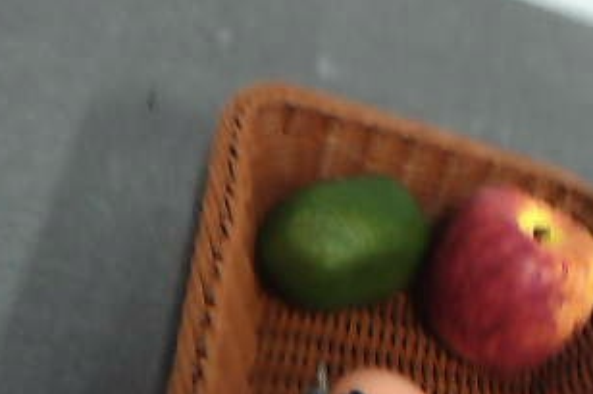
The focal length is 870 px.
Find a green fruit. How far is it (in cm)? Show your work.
Location: (343, 245)
Edge pixels: (258, 256), (427, 230)
Size in pixels = √((427 - 258)² + (256 - 230)²) = 171 px
Real size ≈ 7.2 cm
Distance = focal length · real size / size in pixels = 870 · 7.2 / 171 = 36.6 cm
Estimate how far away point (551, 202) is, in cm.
42.6
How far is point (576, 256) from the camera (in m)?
0.358
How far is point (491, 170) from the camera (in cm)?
41.7
